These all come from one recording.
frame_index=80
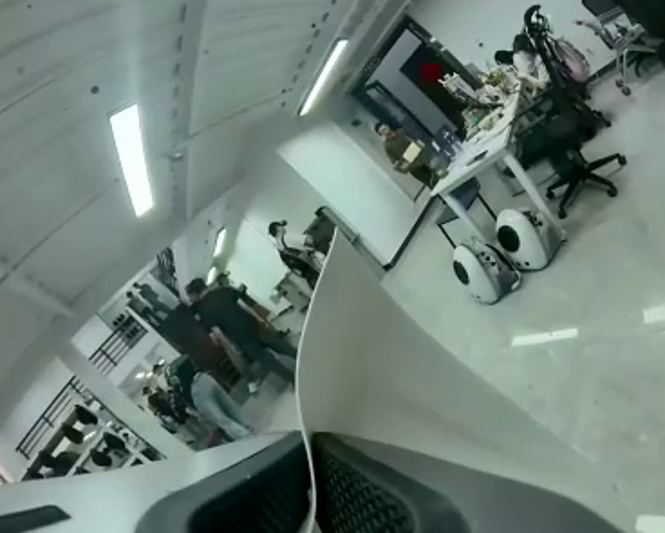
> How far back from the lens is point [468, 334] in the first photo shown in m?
1.71
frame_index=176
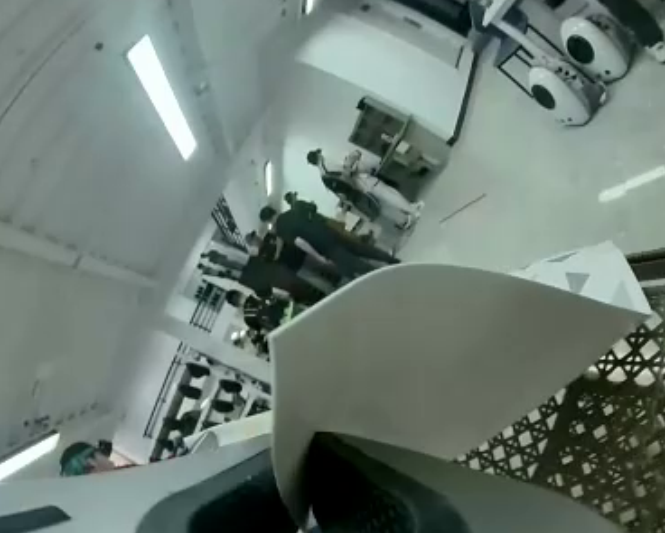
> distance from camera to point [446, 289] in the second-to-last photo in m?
2.39
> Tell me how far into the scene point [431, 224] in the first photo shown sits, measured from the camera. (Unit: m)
4.20
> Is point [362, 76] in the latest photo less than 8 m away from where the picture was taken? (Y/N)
Y
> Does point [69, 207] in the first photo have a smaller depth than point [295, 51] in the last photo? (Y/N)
Y
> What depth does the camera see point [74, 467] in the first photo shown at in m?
1.69
